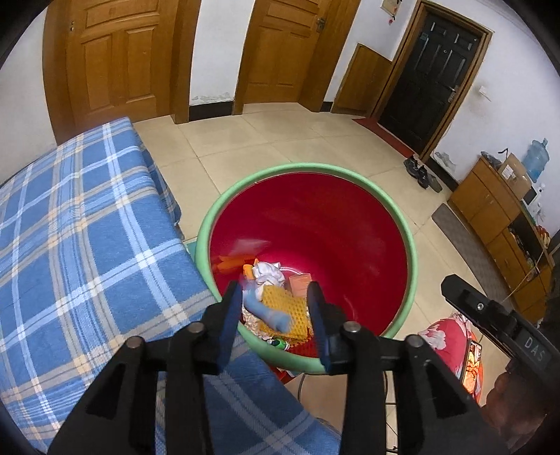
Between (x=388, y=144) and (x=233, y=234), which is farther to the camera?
(x=388, y=144)

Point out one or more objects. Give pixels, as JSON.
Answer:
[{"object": "table", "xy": [88, 252]}, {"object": "blue checked cloth", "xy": [63, 210]}]

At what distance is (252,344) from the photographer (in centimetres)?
14.2

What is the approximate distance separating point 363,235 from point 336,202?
0.208ft

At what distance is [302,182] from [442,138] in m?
2.459

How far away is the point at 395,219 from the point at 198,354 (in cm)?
25.8

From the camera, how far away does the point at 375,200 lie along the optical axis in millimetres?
261

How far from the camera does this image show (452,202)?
1.549 metres

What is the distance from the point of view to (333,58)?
144.9 cm

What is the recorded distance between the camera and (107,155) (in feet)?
0.603

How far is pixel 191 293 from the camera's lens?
0.428ft

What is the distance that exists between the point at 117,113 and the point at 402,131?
116.51 inches

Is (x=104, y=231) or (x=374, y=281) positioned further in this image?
(x=374, y=281)

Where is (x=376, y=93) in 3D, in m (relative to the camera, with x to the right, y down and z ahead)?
(1.248, -1.744, 2.093)

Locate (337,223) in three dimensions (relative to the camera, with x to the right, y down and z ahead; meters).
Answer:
(0.093, -0.013, 0.327)

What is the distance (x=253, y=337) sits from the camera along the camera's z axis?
145 mm

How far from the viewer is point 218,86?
121.1 centimetres

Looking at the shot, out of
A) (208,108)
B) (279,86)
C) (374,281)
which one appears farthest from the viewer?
(279,86)
